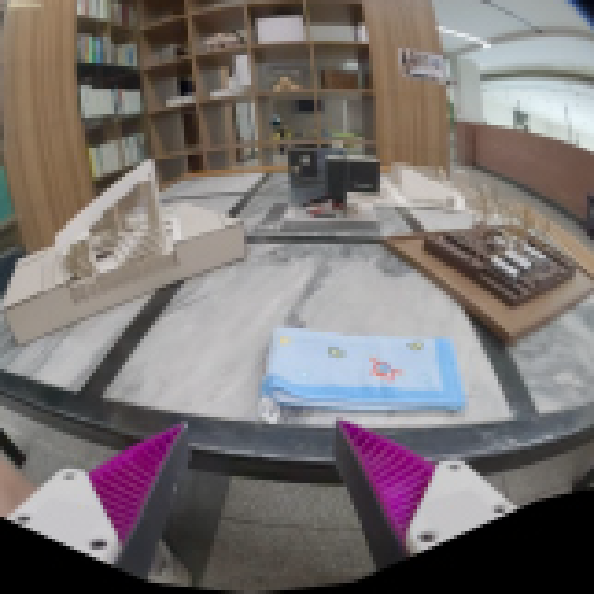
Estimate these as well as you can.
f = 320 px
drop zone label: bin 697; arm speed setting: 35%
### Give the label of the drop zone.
bin 697

### Let me check the distance from the surface at x=481, y=359 to the surface at x=463, y=112. (in cm) Leave out the unit.
757.3

### how far is the light blue towel @ x=367, y=370 from the grey marbled table @ x=190, y=341 in real life
(in cm) Leave out the unit.
26.5

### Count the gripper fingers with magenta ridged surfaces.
There are two magenta gripper fingers.

### How do the grey marbled table @ x=190, y=341 and the surface at x=463, y=112 compare, which is closer to the camera?
grey marbled table @ x=190, y=341

### Is the light blue towel @ x=367, y=370 or the surface at x=260, y=35 the nearer one?
light blue towel @ x=367, y=370

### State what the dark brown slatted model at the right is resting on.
The dark brown slatted model is on a flat brown board.

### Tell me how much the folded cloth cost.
Can't tell from the photo.

